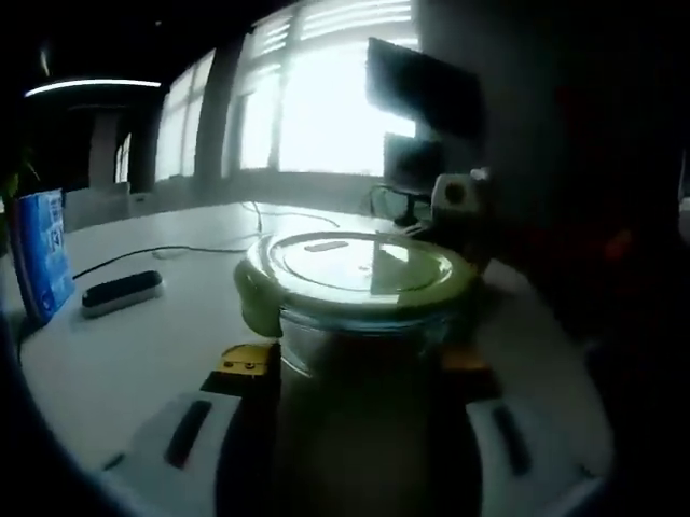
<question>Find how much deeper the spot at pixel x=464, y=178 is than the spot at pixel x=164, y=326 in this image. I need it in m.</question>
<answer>Around 0.105 m.</answer>
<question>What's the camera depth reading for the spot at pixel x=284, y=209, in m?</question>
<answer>Around 0.931 m.</answer>
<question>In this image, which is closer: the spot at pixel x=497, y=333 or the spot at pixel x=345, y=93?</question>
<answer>The spot at pixel x=497, y=333.</answer>
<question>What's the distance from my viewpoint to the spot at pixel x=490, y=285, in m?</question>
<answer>Around 0.316 m.</answer>
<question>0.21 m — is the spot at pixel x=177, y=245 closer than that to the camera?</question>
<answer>Nope.</answer>
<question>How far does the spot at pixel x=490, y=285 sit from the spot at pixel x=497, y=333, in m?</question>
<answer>Around 0.148 m.</answer>
